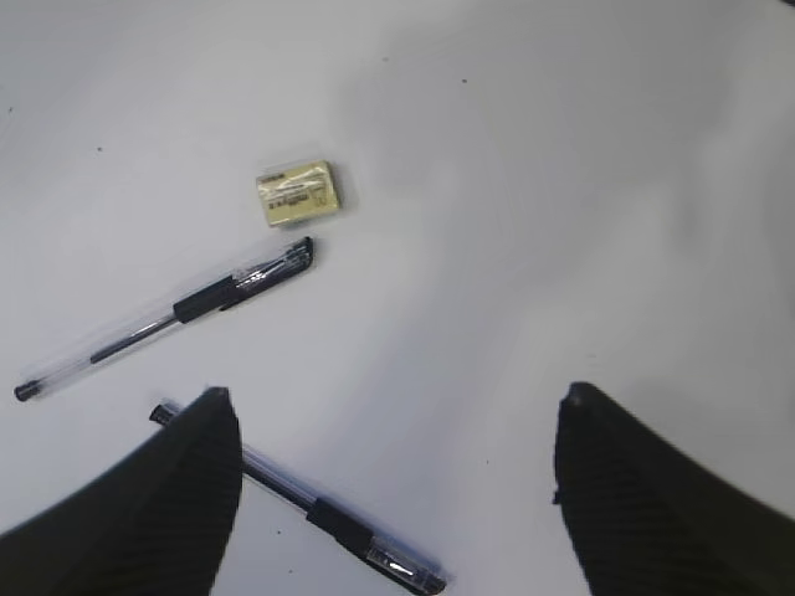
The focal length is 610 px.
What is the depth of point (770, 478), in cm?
26.8
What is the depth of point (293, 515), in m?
0.280
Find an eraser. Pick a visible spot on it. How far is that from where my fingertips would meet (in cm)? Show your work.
Where the fingertips would meet: pixel (394, 402), depth ~ 12.1 cm
Eraser: pixel (299, 194), depth ~ 26.3 cm
Forward = object depth - fingertip depth = 26.3 - 12.1 = 14.2 cm
Right of the fingertips ~ -4.2 cm
Down from the fingertips ~ -6.0 cm
Distance = sqrt(forward**2 + right**2 + down**2) = sqrt(14.2**2 + (-4.2)**2 + (-6.0)**2) = 16.0 cm
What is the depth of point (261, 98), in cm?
27.5
